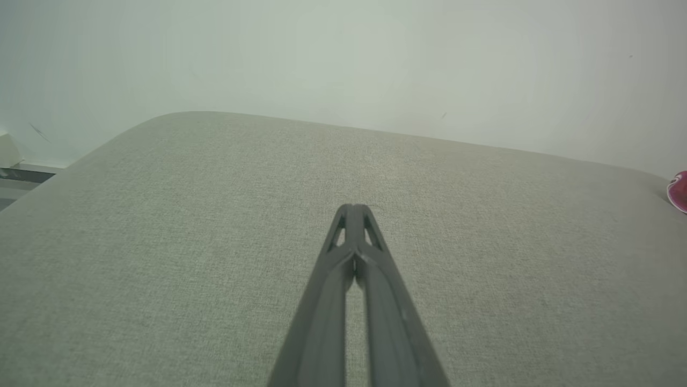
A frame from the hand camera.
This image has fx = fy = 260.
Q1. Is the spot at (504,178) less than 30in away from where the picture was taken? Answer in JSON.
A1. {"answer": true}

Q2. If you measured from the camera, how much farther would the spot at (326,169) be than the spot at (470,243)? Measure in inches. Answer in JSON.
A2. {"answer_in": 2.7}

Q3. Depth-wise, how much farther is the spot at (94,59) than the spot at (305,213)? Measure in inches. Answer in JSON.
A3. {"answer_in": 11.6}

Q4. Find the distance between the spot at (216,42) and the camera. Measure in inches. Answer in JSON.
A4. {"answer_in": 20.9}

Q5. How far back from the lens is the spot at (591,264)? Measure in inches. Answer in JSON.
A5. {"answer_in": 9.4}

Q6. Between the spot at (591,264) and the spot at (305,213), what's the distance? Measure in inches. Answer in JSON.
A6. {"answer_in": 11.0}

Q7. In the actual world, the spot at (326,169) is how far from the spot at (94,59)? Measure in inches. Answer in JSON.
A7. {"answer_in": 25.7}

